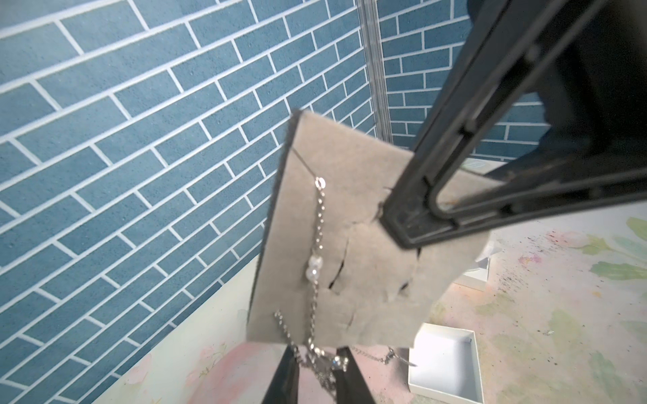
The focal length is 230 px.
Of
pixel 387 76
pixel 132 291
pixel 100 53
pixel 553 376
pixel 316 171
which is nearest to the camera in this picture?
pixel 316 171

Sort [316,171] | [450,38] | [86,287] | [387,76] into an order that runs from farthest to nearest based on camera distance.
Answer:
[387,76]
[450,38]
[86,287]
[316,171]

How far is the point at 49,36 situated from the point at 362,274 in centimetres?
48.3

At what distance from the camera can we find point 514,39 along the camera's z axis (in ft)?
0.159

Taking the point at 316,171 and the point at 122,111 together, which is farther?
the point at 122,111

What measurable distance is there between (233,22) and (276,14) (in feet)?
0.322

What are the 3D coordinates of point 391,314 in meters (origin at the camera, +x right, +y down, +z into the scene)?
(0.028, 0.035, 0.085)

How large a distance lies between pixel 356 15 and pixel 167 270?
0.727 metres

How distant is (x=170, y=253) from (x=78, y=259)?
0.422 ft

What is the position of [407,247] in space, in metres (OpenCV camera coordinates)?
(0.030, 0.010, 0.075)

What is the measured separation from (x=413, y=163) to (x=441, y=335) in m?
0.326

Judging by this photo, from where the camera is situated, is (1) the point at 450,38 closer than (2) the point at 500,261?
No

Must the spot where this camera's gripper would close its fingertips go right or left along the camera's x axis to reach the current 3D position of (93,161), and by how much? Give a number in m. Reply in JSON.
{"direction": "left", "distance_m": 0.345}

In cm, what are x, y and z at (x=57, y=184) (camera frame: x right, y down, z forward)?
(-38.0, -4.5, 33.3)

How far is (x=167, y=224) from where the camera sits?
44.1 centimetres

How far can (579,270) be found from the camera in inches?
12.46

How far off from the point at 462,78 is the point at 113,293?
1.851 ft

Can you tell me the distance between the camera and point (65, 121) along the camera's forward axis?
12.70 inches

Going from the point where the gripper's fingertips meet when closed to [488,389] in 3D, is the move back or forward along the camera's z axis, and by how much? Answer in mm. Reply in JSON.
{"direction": "forward", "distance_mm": 162}

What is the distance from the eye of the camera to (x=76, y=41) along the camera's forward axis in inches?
12.18

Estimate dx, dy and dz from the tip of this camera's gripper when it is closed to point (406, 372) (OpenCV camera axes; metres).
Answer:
(0.115, 0.136, 0.194)

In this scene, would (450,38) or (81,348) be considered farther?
(450,38)

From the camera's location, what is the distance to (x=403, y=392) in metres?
0.275

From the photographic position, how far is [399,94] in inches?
25.34

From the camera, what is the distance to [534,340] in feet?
0.909

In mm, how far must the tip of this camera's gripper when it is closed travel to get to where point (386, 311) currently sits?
33

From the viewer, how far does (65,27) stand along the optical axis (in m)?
0.301
